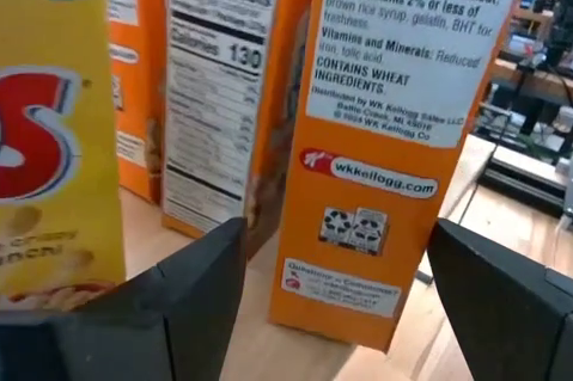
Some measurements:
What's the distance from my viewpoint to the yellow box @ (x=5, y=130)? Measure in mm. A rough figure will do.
64 mm.
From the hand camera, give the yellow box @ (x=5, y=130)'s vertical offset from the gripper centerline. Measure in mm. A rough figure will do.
39 mm up.
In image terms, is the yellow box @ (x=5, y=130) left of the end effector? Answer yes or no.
yes
